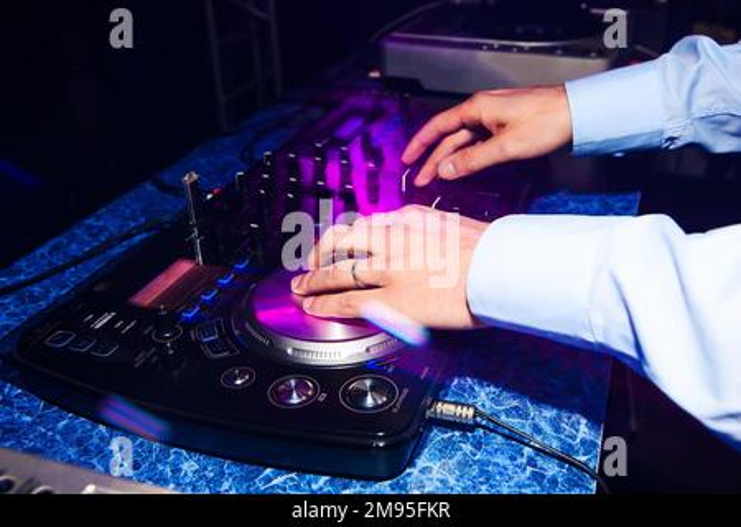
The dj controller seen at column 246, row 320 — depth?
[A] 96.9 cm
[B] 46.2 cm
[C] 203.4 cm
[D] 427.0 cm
[A] 96.9 cm
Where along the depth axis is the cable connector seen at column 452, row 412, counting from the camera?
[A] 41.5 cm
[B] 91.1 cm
[B] 91.1 cm
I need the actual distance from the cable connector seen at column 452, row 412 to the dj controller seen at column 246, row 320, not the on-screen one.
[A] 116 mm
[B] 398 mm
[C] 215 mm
[C] 215 mm
